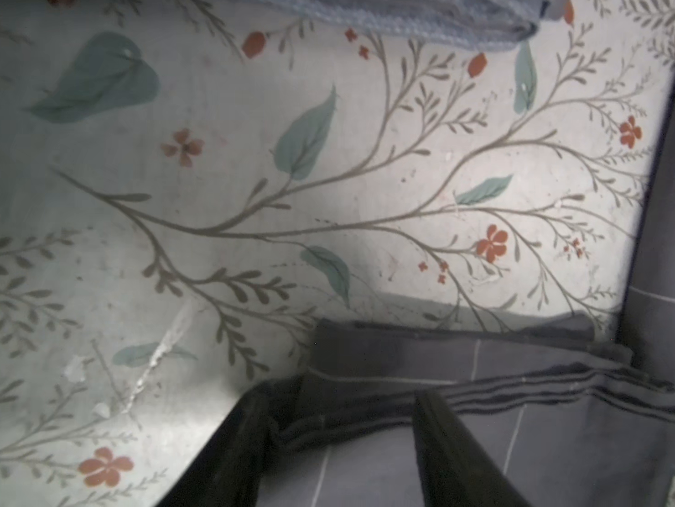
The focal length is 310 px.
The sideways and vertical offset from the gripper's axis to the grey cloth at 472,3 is 0.042 m to the right and 0.104 m up.
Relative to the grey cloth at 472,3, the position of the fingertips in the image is lower.
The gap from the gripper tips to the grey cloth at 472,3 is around 0.124 m.
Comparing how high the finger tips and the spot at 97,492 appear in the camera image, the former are higher.
